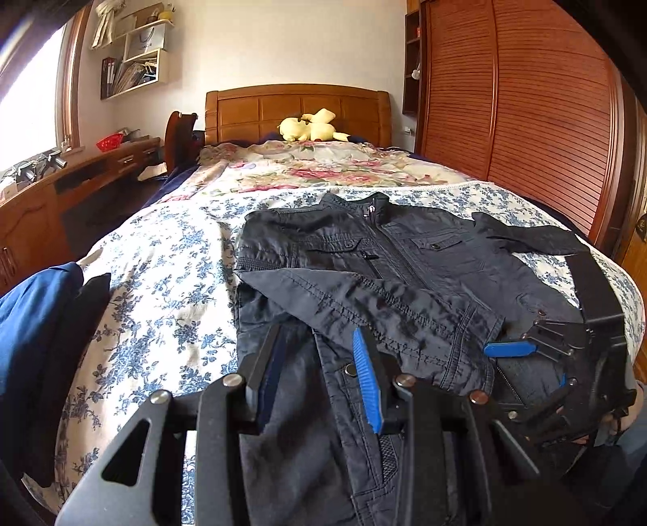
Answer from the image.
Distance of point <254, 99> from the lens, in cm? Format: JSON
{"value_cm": 149.2}

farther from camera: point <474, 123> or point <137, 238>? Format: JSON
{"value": "point <474, 123>"}

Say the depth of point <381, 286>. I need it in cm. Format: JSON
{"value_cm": 26.7}

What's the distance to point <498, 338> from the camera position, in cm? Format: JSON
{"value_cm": 22.6}

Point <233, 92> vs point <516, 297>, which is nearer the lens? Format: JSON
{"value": "point <516, 297>"}

